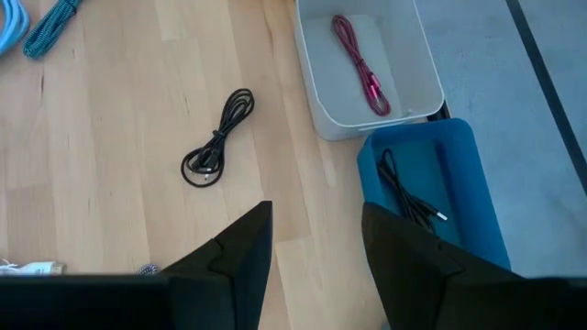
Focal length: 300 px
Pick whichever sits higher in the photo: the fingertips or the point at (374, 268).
The fingertips

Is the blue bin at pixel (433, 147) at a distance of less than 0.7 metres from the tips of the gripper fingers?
Yes

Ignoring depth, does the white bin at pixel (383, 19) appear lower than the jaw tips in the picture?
No

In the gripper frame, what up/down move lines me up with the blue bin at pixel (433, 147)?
Down 6 centimetres

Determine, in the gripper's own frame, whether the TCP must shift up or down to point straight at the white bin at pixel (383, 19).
Up

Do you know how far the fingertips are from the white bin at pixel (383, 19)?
39 centimetres

